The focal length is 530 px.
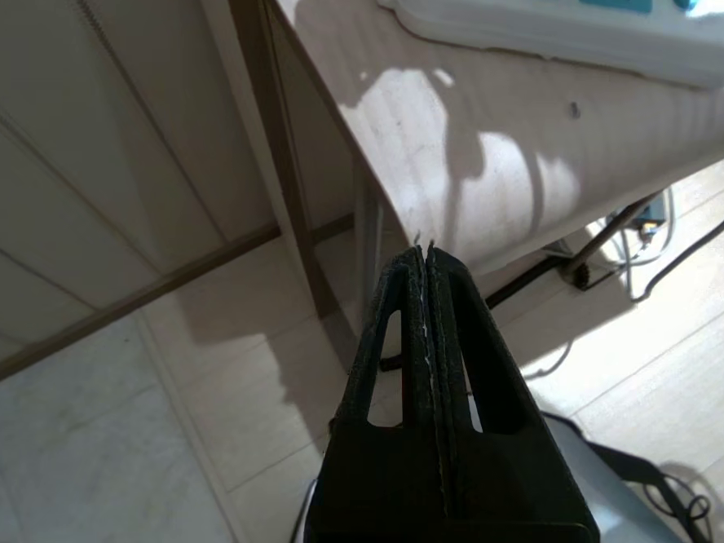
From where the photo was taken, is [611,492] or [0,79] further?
[611,492]

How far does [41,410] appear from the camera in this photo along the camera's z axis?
3.122 ft

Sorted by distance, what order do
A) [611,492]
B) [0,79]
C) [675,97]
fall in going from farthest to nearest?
[611,492] > [0,79] > [675,97]

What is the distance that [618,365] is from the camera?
1028mm

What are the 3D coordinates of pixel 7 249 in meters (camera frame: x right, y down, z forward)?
(-0.454, -0.028, 0.713)

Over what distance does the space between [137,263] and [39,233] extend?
0.650ft

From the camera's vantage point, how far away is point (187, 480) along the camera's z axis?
3.023 feet

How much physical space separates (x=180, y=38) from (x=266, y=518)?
2.425 ft

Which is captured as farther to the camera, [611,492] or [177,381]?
[177,381]

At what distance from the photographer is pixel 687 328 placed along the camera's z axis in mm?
1049

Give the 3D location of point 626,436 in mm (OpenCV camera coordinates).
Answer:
(496, 308, 990)

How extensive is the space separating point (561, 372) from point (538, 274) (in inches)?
7.68

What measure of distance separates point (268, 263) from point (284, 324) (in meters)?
0.125

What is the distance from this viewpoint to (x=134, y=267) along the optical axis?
3.000ft

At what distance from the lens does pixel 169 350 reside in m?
0.993

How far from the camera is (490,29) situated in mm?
301

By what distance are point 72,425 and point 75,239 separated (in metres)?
0.366

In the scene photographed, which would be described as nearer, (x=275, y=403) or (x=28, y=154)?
(x=28, y=154)

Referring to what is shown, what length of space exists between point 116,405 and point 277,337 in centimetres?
30.1

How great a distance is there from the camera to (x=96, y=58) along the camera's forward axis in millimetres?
572

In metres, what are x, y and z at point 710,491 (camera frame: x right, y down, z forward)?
(0.639, 0.402, 0.962)

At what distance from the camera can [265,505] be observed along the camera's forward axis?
3.009 feet

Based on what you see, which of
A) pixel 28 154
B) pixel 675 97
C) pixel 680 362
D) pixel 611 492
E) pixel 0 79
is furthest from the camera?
pixel 680 362
